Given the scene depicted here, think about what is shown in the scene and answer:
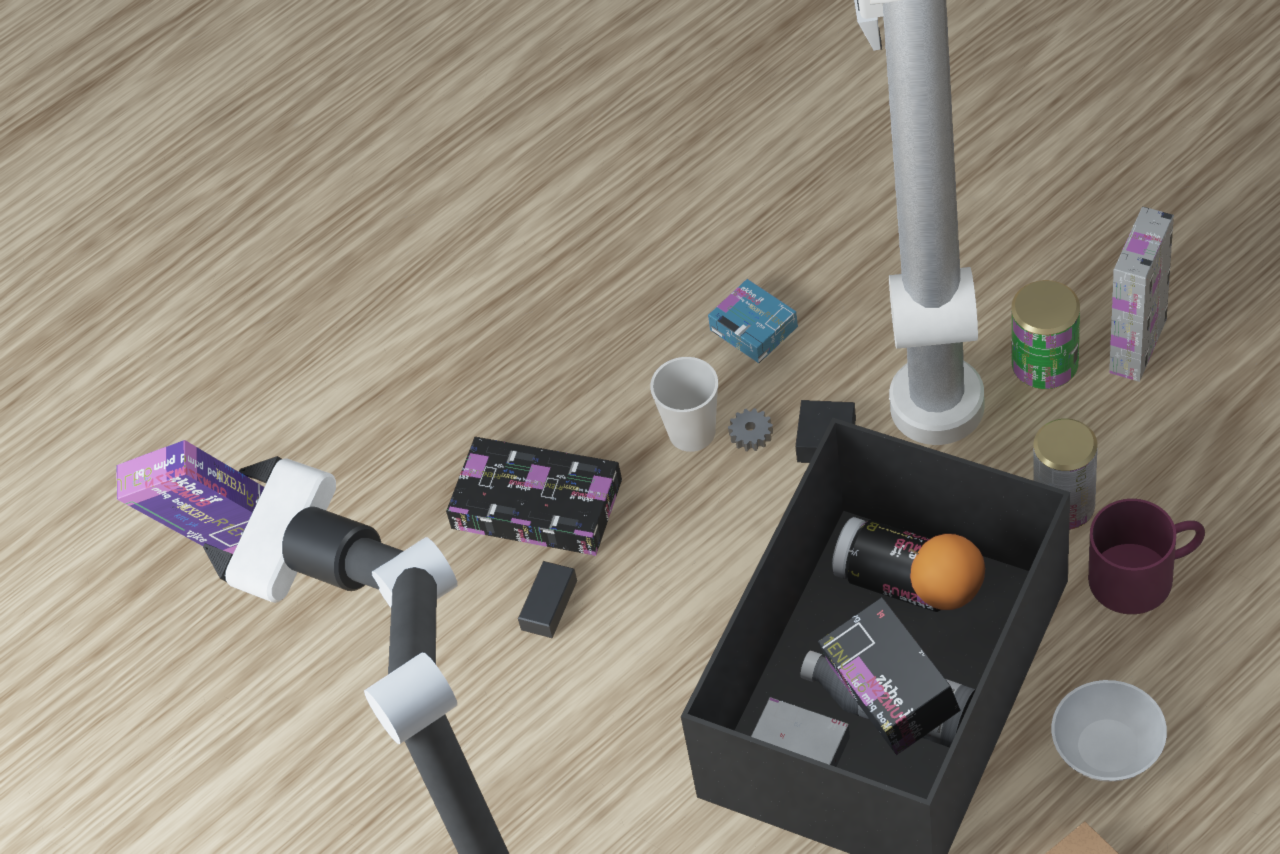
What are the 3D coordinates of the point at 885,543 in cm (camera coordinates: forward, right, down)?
(295.6, 25.7, 12.2)

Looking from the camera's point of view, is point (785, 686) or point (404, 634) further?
point (785, 686)

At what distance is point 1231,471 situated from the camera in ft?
9.998

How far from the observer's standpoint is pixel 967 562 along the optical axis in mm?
2859

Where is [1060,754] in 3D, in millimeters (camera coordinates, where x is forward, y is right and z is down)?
(2834, 421, 328)

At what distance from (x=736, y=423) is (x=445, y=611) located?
0.385 m

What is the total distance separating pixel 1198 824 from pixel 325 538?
0.915m

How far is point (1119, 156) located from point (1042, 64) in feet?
0.561

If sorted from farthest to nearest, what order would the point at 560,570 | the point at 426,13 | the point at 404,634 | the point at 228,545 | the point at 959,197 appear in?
the point at 426,13
the point at 959,197
the point at 560,570
the point at 228,545
the point at 404,634

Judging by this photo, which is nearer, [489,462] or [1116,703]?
[1116,703]

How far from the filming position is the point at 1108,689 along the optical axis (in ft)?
9.447

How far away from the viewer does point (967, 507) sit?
116.25 inches

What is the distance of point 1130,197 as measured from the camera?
327.7 cm

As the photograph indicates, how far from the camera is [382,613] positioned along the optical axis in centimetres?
306.3

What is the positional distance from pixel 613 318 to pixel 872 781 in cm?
77.4

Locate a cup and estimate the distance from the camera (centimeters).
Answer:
[687,401], 315.0 centimeters

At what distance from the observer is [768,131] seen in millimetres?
3396

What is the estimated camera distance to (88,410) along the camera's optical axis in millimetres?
3267

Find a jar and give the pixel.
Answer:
(878, 559)
